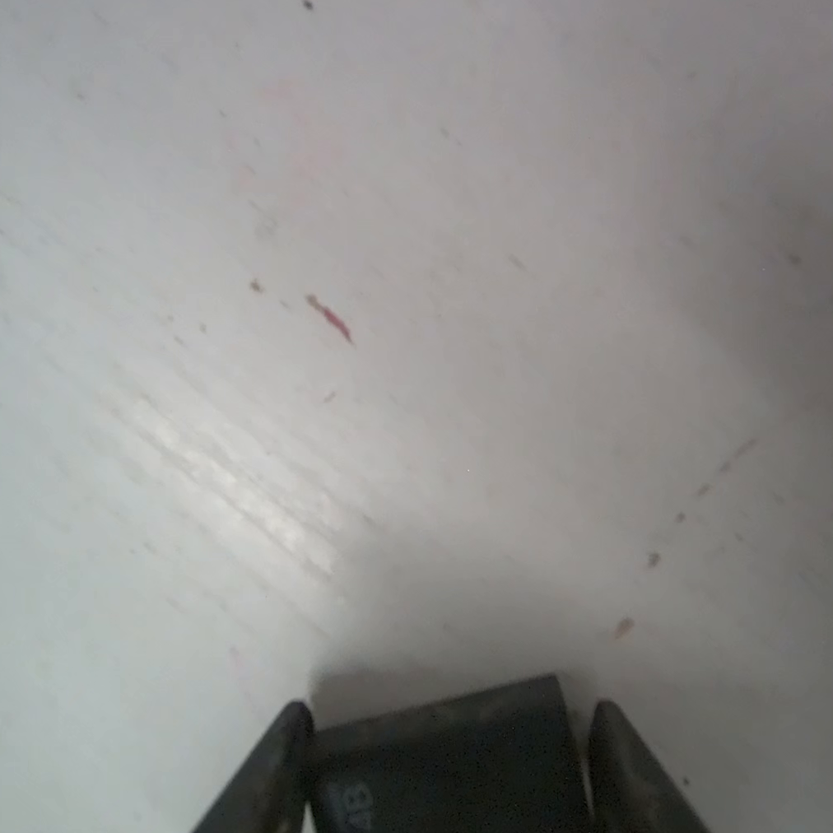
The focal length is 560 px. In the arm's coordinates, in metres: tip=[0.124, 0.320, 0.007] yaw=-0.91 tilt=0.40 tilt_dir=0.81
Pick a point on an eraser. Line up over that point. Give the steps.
Eraser: at (450, 793)
Spot straight below the gripper: (444, 736)
Offset right in the picture ≈ 0.002 m
Offset up in the picture ≈ -0.001 m
Picture right, in the arm's axes = (cos(yaw), sin(yaw)) = (cos(-0.91), sin(-0.91)) = (0.614, -0.790)
Picture up, in the arm's axes = (-sin(yaw), cos(yaw)) = (0.790, 0.614)
Move = offset right × picture right + offset up × picture up = 0.002 × (0.614, -0.790) + (-0.001) × (0.790, 0.614) = (0.000, -0.002) m
Goal = tip + move = (0.124, 0.320) + (0.000, -0.002) = (0.124, 0.318) m
Distance to move = √(0.000² + (-0.002)²) = 0.002 m
Lined up before moving (within 0.02 m)? 0.002 < 0.02, so yes
